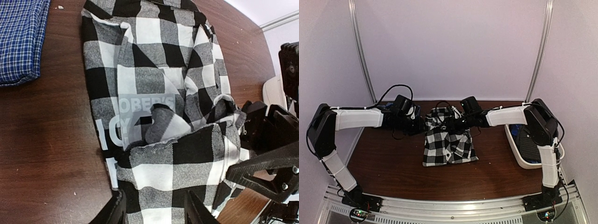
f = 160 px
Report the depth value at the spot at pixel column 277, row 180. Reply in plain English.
The camera is 11.0 centimeters from the spot at pixel column 277, row 180.

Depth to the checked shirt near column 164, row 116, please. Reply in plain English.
Close to 16.3 centimeters.

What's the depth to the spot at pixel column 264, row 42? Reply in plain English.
Somewhere near 49.6 centimeters.

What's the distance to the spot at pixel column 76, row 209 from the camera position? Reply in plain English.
I'd estimate 14.8 centimeters.

